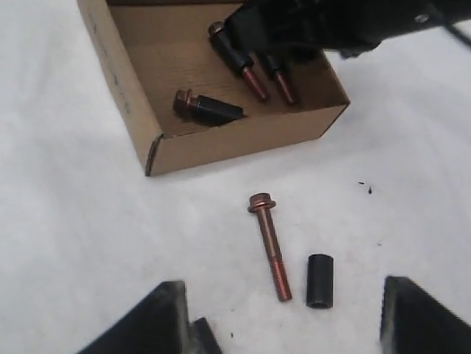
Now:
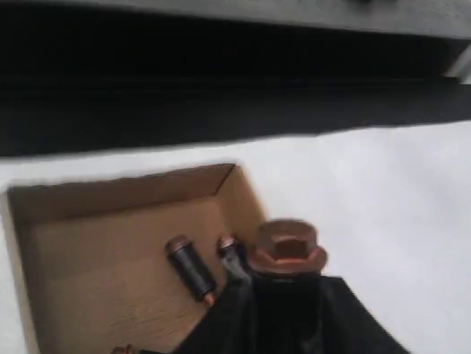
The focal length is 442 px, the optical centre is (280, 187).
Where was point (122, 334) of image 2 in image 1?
[182, 88]
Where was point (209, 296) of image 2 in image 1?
[247, 70]
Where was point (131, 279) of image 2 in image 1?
[184, 57]
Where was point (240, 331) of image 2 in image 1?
on the gripper
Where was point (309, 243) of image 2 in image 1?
moved
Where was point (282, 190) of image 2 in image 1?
hidden
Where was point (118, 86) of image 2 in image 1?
out of view
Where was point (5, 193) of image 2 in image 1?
out of view
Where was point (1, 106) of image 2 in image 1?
out of view
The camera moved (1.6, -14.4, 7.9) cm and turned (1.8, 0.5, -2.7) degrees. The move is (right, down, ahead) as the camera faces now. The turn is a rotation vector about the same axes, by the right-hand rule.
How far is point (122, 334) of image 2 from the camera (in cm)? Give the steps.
In image 1: (182, 88)
Lens distortion: small
With the camera's turn undone = (182, 88) rotated by (-1.8, -0.5, 2.7) degrees = (183, 98)
Parallax in y = 98 - 334 = -236 px
Pixels from centre = 98 - 187 = -89 px
Depth = (focal length * move down - pixels from centre * move ahead) / parallax = (442 * (-14.4) - (-89) * 7.9) / (-236) = (-6364.8 - (-703.1)) / (-236) = -5661.7 / (-236) = 24.0 cm
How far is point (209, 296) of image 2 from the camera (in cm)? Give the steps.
In image 1: (247, 70)
Lens distortion: small
With the camera's turn undone = (247, 70) rotated by (-1.8, -0.5, 2.7) degrees = (249, 83)
Parallax in y = 83 - 296 = -213 px
Pixels from centre = 83 - 187 = -104 px
Depth = (focal length * move down - pixels from centre * move ahead) / parallax = (442 * (-14.4) - (-104) * 7.9) / (-213) = (-6364.8 - (-821.6)) / (-213) = -5543.2 / (-213) = 26.0 cm
